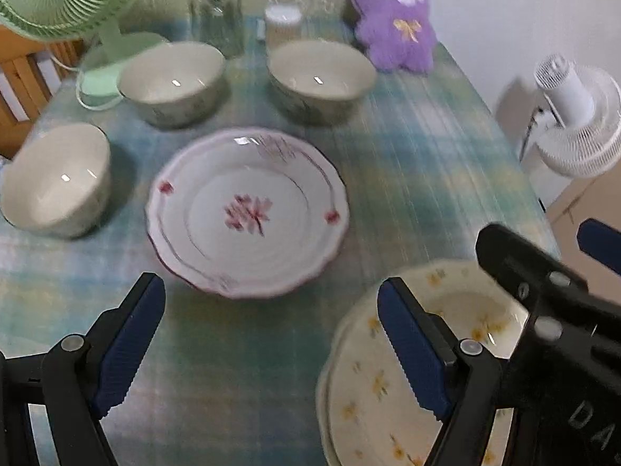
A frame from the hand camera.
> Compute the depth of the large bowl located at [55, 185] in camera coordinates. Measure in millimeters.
284
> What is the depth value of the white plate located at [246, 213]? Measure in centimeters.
30.0
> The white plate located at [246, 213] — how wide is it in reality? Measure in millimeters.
172
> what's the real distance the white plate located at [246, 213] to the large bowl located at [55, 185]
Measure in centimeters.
20.3
